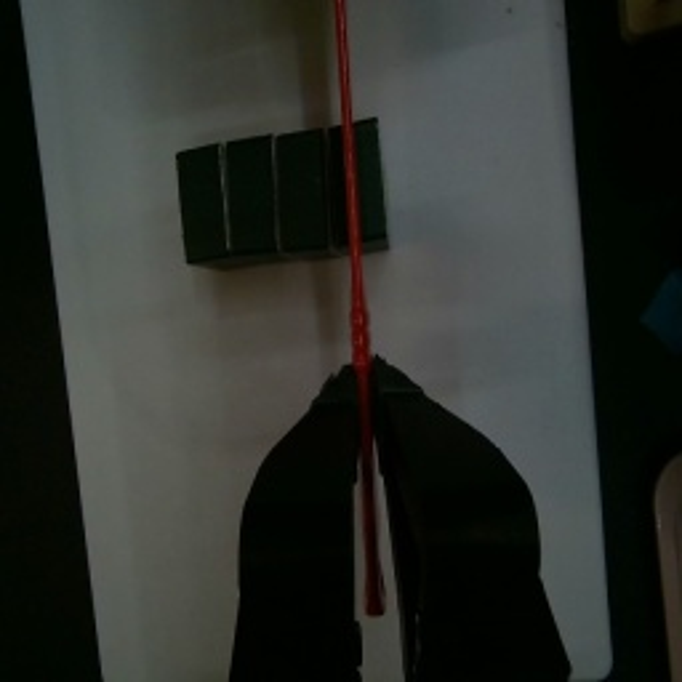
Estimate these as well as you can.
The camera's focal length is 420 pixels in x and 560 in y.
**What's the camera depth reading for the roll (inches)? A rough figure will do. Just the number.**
7

